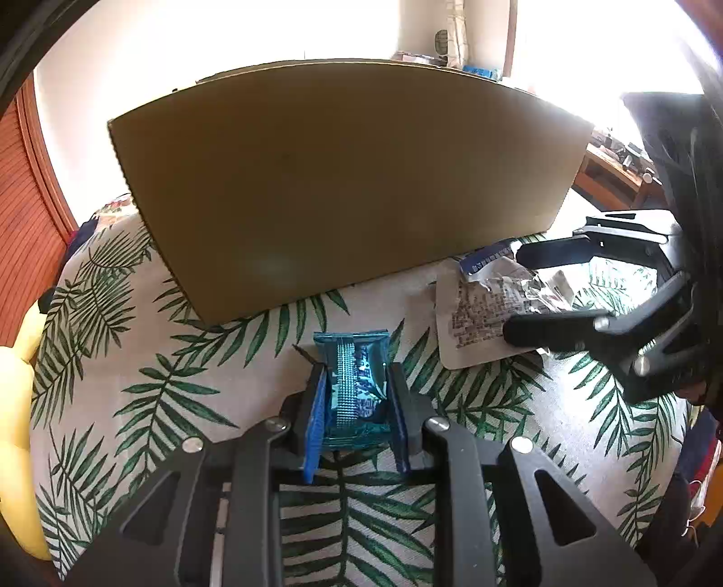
Query: Give the depth of the cardboard box at pixel 344,181 relative to the camera.
Result: Around 10.6 cm.
Query: farther from camera: the point at 274,518 or the teal snack packet at pixel 355,384?
Result: My answer is the teal snack packet at pixel 355,384.
Query: What's the depth to the point at 544,201?
Result: Approximately 17.6 cm.
Query: Which is further off, the point at 147,294 or the point at 483,367?
Result: Farther: the point at 147,294
Query: How far is the point at 378,227 from me, looking through this camera?
Result: Around 13.5 cm.
Query: I want to know how far the cardboard box at pixel 344,181 is from the teal snack packet at pixel 355,384.
Result: Around 8.2 cm, point to point.
Query: If you measured straight from the point at 557,355 to the point at 147,294 with a ruler, what would you get?
Result: Approximately 27.4 cm.
